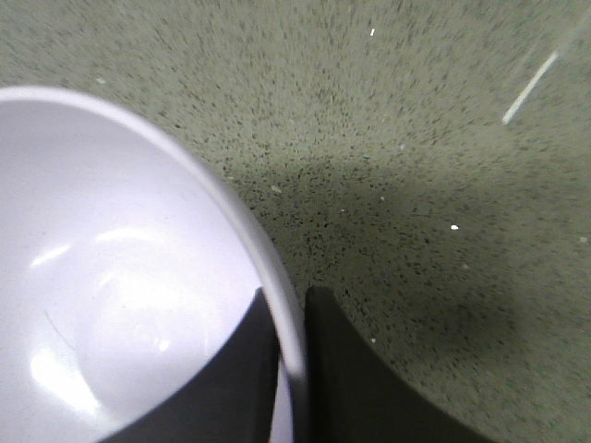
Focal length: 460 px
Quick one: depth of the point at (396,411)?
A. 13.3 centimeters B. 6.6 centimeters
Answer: B
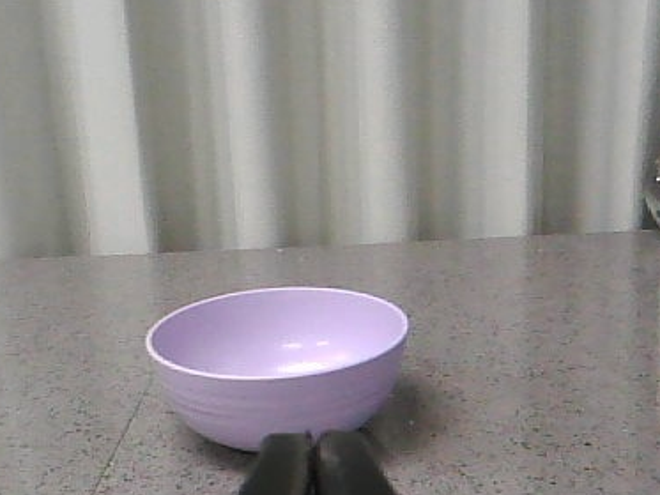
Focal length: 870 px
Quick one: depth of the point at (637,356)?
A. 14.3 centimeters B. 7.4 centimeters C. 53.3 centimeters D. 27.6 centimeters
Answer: C
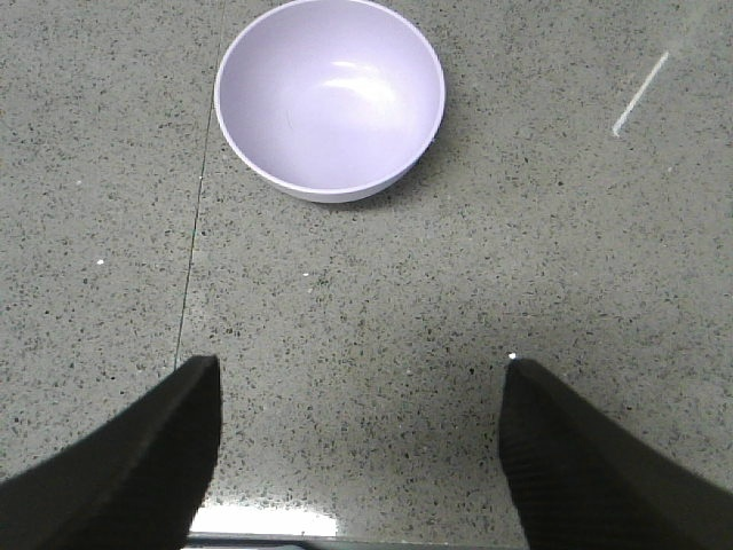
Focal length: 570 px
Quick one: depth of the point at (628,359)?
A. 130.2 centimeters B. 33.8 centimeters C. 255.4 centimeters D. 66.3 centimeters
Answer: B
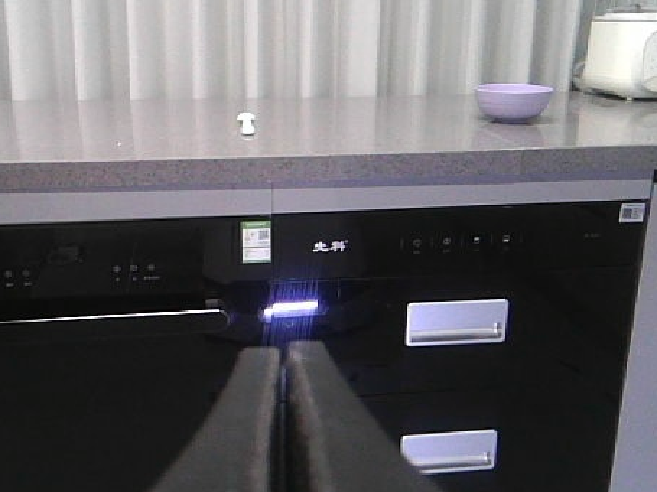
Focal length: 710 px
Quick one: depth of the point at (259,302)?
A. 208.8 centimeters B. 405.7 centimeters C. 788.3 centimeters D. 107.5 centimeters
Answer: D
